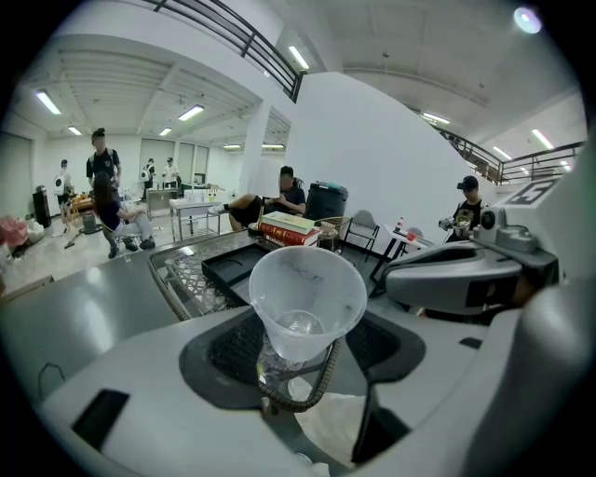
<question>I'd like the distance from the camera to the cup at 304,299. Roughly is fine. Reply in plain English.</question>
<answer>Estimated at 0.1 m.</answer>
<question>Distance from camera to point 214,163 minus distance to point 327,197: what is it? Roughly is fine. Reply in plain English.</question>
<answer>Something like 2.8 m.</answer>
<question>Looking at this photo, what's the depth of point 399,208? Roughly is fine. Reply in plain English.</question>
<answer>It's roughly 2.2 m from the lens.</answer>
<question>Less than 3.5 m between the lens and point 233,184? Yes or no?</question>
<answer>no</answer>
<question>At what distance from the camera does point 352,185 appear? Roughly is fine. Reply in plain English.</question>
<answer>Maybe 2.4 m.</answer>
<question>How far is point 304,146 from where the picture was taken? Roughly is fine. Reply in plain English.</question>
<answer>Maybe 2.6 m.</answer>
<question>Depth reading at point 345,212? Roughly is fine. Reply in plain English.</question>
<answer>2.6 m or so.</answer>
